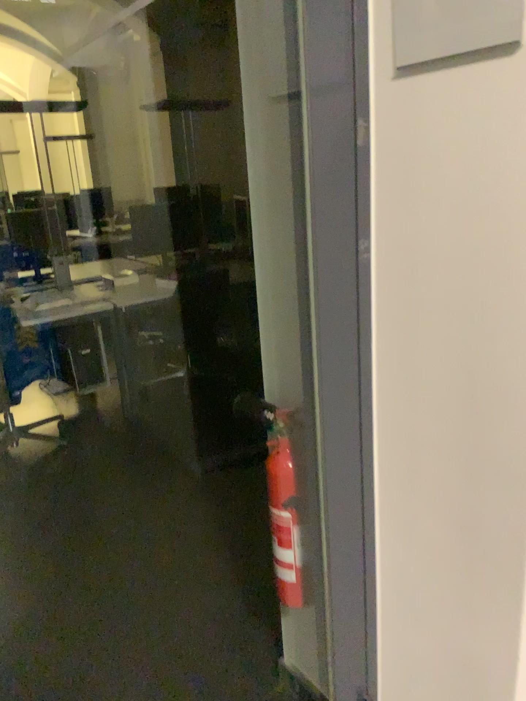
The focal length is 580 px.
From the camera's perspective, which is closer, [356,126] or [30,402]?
[356,126]

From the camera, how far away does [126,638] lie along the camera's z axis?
1.92 m

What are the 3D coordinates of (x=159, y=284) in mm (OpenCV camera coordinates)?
(-700, -395, 3959)

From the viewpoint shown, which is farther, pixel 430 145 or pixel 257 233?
pixel 257 233

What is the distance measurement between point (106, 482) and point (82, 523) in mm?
359

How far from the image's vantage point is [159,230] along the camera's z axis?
13.6 ft

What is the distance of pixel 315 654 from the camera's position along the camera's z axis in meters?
1.52

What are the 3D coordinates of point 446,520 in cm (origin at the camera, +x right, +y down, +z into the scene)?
(33, 32, 104)

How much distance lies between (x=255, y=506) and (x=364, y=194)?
1898 millimetres

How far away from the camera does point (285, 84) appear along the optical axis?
1011 millimetres

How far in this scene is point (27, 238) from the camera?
13.9 feet

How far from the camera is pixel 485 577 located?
1.00 m

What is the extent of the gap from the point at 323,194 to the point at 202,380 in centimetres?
322

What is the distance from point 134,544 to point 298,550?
1280 millimetres

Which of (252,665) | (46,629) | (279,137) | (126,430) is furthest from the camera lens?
(126,430)

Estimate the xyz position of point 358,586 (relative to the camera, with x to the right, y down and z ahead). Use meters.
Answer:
(0.20, 0.50, 1.20)

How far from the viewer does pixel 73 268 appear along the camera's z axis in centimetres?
419

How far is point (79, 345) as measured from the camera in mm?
3625

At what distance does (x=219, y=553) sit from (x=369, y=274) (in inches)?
64.4

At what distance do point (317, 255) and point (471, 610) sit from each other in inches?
27.2

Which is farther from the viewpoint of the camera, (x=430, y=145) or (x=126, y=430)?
(x=126, y=430)

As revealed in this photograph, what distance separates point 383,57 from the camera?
93cm

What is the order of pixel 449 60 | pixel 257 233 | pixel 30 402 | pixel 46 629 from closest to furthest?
pixel 449 60 → pixel 257 233 → pixel 46 629 → pixel 30 402
